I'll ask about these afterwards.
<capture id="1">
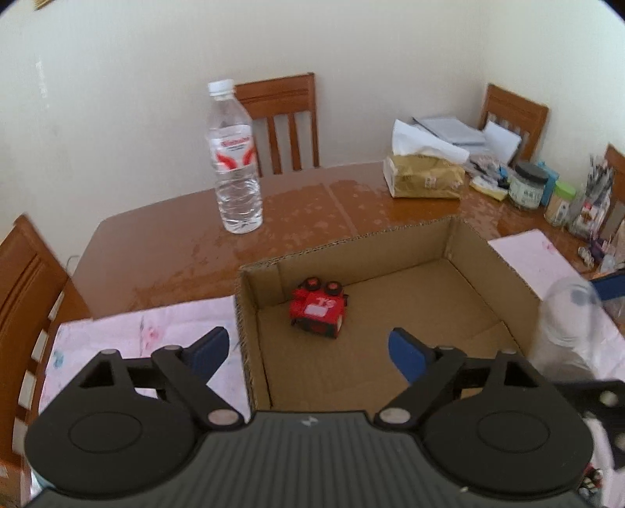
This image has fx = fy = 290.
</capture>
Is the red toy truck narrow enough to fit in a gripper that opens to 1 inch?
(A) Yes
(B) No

B

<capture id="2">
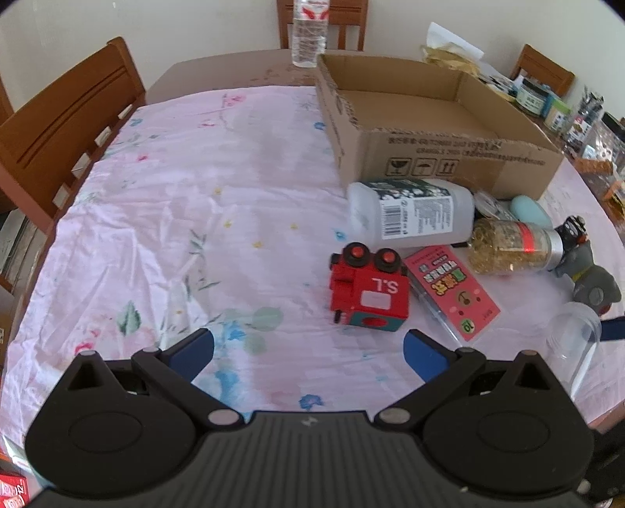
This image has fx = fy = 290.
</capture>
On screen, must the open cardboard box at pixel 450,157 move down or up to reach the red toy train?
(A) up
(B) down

B

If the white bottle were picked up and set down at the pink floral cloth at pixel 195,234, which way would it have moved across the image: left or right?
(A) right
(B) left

B

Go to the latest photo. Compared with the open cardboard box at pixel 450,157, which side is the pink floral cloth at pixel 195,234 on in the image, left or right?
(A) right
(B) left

B

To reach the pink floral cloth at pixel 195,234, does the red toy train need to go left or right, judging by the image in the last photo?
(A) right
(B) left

B

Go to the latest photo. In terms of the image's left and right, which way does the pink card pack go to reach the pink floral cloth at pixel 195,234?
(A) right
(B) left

B

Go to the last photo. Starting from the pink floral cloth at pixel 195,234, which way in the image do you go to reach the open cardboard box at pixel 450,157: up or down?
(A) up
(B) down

A

